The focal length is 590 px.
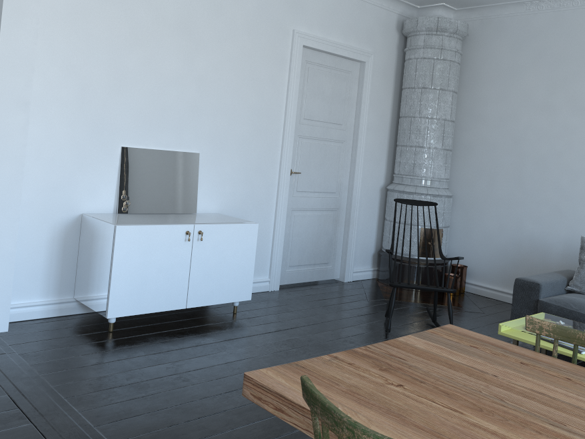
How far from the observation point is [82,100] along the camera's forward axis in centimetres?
417

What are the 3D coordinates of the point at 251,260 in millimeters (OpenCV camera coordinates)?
(-323, 320, 4724)

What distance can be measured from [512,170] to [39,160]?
14.7 ft

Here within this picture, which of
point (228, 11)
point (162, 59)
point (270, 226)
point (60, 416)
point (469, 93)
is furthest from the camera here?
point (469, 93)

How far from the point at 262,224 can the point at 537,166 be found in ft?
9.27

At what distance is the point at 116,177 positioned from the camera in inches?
175

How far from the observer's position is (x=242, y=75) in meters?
5.06

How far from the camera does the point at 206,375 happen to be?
3.51 m

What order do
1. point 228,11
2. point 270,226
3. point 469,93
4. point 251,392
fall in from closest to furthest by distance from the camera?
point 251,392
point 228,11
point 270,226
point 469,93

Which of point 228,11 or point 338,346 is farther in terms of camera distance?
point 228,11

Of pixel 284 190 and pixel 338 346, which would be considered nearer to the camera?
pixel 338 346

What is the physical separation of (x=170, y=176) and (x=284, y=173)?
122 centimetres

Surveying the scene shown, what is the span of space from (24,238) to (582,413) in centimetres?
360

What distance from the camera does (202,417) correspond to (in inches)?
118

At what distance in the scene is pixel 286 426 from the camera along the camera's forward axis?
2.98m

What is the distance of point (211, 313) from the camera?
15.6 feet

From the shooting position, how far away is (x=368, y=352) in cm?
194

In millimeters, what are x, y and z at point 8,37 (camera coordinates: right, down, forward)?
(-1770, -1132, 3590)

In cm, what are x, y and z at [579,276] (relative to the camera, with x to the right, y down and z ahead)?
(238, 46, 490)

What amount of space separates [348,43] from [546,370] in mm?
4596

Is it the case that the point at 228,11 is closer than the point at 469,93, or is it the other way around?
the point at 228,11

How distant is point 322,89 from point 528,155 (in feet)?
7.23

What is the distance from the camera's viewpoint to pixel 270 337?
14.1 feet
